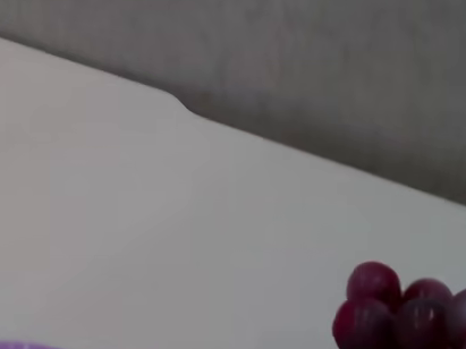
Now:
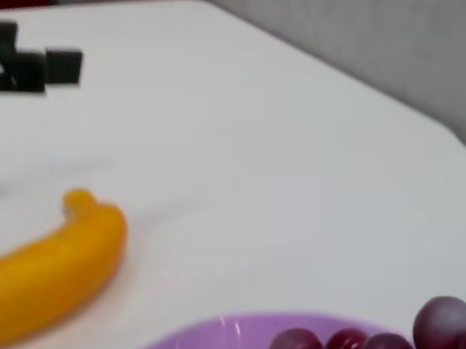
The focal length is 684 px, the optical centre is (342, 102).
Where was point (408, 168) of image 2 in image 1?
[120, 143]
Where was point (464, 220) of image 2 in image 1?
[174, 184]
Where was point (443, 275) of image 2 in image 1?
[142, 246]
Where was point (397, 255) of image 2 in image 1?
[92, 238]
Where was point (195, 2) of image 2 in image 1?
out of view
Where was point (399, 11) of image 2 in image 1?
out of view
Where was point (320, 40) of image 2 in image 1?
[25, 26]
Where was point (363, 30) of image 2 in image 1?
[66, 7]
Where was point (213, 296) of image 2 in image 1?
out of view
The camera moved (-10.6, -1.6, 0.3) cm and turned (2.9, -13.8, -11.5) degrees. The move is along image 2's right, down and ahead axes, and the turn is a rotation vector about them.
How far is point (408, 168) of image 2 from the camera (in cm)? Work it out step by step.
In image 1: (120, 143)
Lens distortion: small
Without the rotation = (120, 143) rotated by (-2.9, 13.8, 11.5) degrees = (284, 148)
Disparity in x = 284 - 408 = -124 px
Pixels from centre = 284 - 342 = -58 px
Depth = (focal length × move right - pixels from centre × move ahead) / disparity = (684 × (-10.6) - (-58) × 0.3) / (-124) = (-7250.4 - (-17.4)) / (-124) = -7233 / (-124) = 58.3 cm
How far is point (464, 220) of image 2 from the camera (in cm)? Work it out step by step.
In image 1: (174, 184)
Lens distortion: small
Without the rotation = (174, 184) rotated by (-2.9, 13.8, 11.5) degrees = (325, 198)
Disparity in x = 325 - 464 = -139 px
Pixels from centre = 325 - 342 = -17 px
Depth = (focal length × move right - pixels from centre × move ahead) / disparity = (684 × (-10.6) - (-17) × 0.3) / (-139) = (-7250.4 - (-5.1)) / (-139) = -7245.3 / (-139) = 52.1 cm
